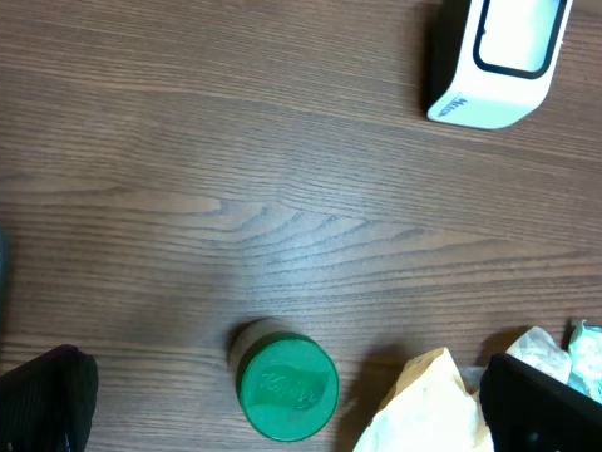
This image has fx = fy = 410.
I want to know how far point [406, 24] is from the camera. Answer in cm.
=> approx. 39.6 cm
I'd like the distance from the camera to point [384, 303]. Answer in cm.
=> approx. 36.8 cm
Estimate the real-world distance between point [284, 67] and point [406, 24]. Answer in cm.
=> approx. 13.3 cm
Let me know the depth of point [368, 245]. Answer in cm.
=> approx. 36.9 cm
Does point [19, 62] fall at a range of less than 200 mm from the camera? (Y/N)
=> N
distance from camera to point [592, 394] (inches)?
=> approx. 15.4 in
